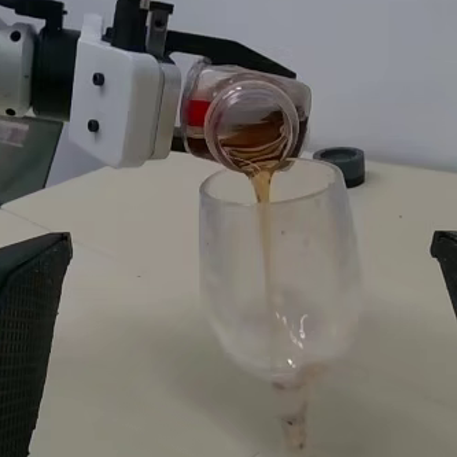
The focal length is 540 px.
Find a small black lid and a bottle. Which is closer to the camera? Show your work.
Small black lid: pixel (349, 158), depth ~ 66.5 cm
Bottle: pixel (254, 115), depth ~ 23.9 cm
Comparison: 23.9 < 66.5
Closer to the camera: bottle
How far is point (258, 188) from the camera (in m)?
0.24
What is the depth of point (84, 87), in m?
0.24
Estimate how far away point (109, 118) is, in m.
0.24
